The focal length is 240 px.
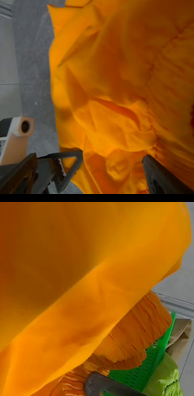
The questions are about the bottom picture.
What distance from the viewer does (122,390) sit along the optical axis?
7.93 inches

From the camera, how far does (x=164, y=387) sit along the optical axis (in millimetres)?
441

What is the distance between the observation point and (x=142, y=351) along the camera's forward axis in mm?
227

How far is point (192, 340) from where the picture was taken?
0.859 m

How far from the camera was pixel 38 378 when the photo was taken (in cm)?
12.5
